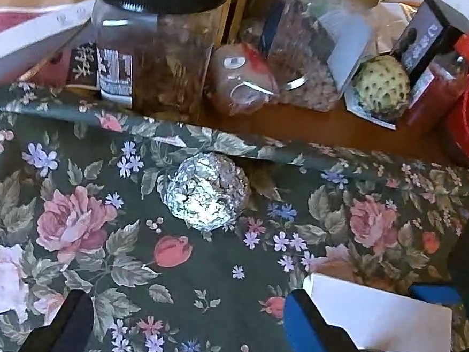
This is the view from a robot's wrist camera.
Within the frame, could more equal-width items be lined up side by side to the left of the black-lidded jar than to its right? No
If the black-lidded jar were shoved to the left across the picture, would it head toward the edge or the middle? The edge
